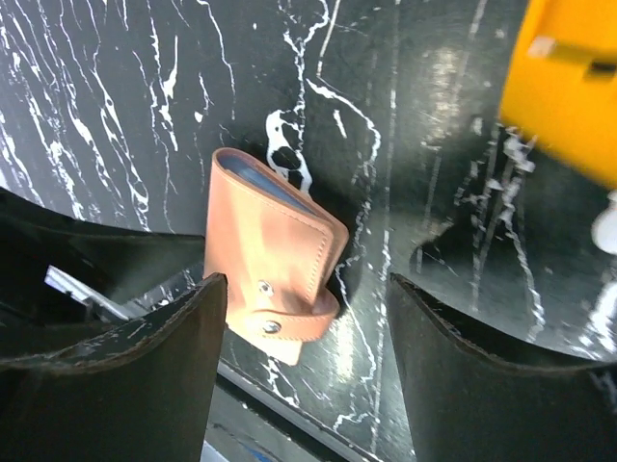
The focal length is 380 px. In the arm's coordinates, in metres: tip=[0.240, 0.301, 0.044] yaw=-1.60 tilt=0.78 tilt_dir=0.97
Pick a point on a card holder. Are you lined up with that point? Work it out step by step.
Card holder: at (277, 245)
Going straight down, the gripper lands at: (337, 263)
Error right in the image ≈ -0.024 m
Error up in the image ≈ 0.004 m
Image right, in the arm's axes = (cos(yaw), sin(yaw)) = (cos(-1.60), sin(-1.60)) = (-0.029, -1.000)
Image up, in the arm's axes = (-sin(yaw), cos(yaw)) = (1.000, -0.029)
Move = error right × image right + error up × image up = -0.024 × (-0.029, -1.000) + 0.004 × (1.000, -0.029) = (0.005, 0.024) m
New position = tip + move = (0.240, 0.301) + (0.005, 0.024) = (0.245, 0.325) m
Length of the move = √(0.005² + 0.024²) = 0.025 m
Lined up (within 0.02 m)? 0.025 ≥ 0.02, so no
